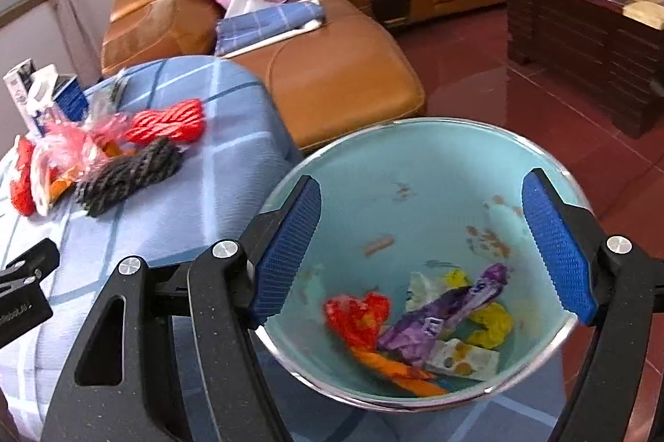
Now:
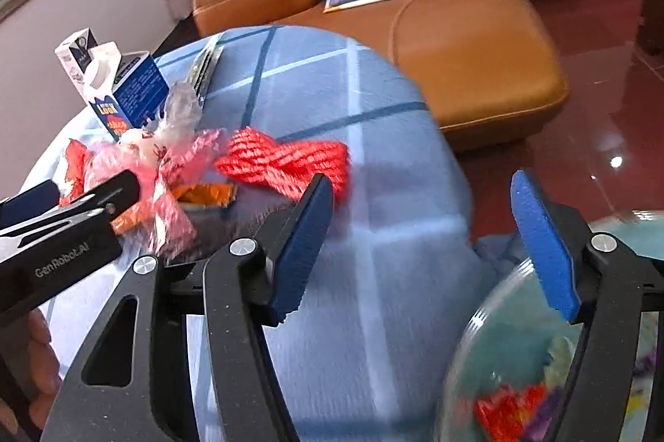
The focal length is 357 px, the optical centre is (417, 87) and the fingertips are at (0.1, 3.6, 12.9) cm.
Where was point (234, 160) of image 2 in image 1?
[136, 127]
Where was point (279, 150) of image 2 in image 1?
[162, 113]
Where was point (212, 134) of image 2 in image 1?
[122, 116]
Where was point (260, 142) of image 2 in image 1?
[152, 113]
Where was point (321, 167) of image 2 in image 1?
[185, 114]
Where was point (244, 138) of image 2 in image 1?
[143, 114]
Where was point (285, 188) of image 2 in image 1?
[164, 133]
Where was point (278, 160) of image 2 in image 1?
[161, 119]
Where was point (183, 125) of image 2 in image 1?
[103, 118]
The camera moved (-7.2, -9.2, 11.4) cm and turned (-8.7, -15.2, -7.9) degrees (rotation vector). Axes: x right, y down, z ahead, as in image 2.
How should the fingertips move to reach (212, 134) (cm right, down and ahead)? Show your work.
Match in image 1: (122, 116)
Lens distortion: too large to triangulate
Estimated depth ≈ 23.5 cm
Right of the camera ≈ -15.4 cm
Down from the camera ≈ 3.5 cm
From the fingertips = (right, down, depth) - fingertips = (-15.4, 3.5, 23.5) - (0.1, 3.6, 12.9) = (-15.5, -0.1, 10.6) cm
Is that point where the fingertips would close? no
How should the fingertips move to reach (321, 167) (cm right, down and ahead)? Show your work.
Match in image 1: (185, 114)
Lens distortion: significant, but it mostly cancels in the depth
Corrected for the turn = (185, 114) rotated by (8.7, 15.2, 7.9) degrees = (303, 37)
Shift in y = 37 - 167 = -130 px
Pixels from centre = 37 - 87 = -50 px
Depth = (focal length · move down - pixels from centre · move ahead) / shift = (357 · (-9.2) - (-50) · 11.4) / (-130) = (-3284.4 - (-570)) / (-130) = -2714.4 / (-130) = 20.9 cm
Right of the camera ≈ -5.9 cm
Down from the camera ≈ 4.9 cm
From the fingertips = (right, down, depth) - fingertips = (-5.9, 4.9, 20.9) - (0.1, 3.6, 12.9) = (-6.0, 1.3, 8.0) cm
Is that point where the fingertips would close? no
